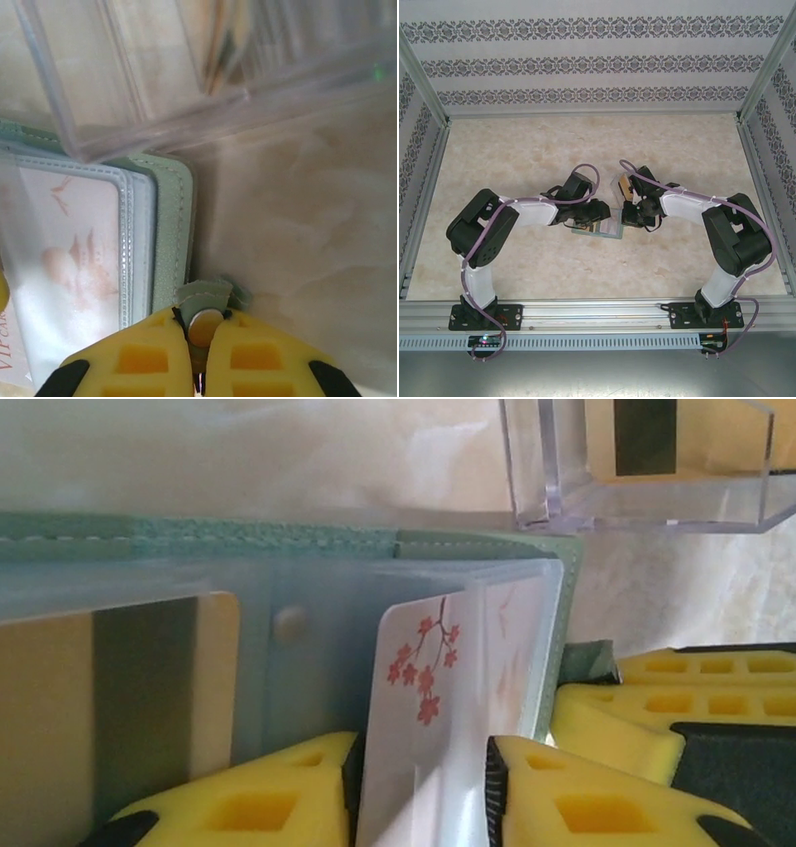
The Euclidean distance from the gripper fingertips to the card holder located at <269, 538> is 4.7 cm.
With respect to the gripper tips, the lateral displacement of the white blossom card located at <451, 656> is 0.4 cm to the right.
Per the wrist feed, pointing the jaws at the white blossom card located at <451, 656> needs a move up.
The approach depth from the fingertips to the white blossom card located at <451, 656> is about 0.7 cm.
